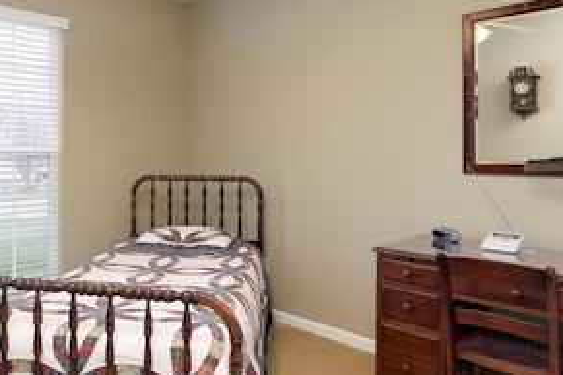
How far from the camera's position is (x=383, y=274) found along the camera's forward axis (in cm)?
281

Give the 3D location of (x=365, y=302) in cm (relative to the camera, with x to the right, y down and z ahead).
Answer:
(50, 74, 365)

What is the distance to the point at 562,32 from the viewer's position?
290 cm

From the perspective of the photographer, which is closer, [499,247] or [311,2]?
[499,247]

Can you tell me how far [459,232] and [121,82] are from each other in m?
2.63

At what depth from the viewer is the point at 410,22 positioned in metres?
3.37

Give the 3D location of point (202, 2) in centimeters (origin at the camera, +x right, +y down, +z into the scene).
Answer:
(-71, -162, 443)

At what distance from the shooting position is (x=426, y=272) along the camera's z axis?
268cm

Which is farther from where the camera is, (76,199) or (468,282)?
(76,199)

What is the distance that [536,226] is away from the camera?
3056 mm

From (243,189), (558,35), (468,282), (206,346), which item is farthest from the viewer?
(243,189)

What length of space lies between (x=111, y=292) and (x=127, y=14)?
2976 mm

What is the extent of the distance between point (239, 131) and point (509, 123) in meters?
1.92

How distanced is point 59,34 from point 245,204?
1.96 m

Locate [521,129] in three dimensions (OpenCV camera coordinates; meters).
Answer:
(1.19, -0.31, 3.04)

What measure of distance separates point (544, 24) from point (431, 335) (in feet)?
5.41

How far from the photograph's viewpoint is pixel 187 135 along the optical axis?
15.1ft

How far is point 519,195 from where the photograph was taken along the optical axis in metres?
3.10

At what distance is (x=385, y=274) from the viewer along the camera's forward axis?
2802 millimetres

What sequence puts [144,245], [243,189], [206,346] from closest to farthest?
1. [206,346]
2. [144,245]
3. [243,189]

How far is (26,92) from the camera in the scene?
341cm

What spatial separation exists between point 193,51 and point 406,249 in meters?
2.71

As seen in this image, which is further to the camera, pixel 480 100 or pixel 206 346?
pixel 480 100
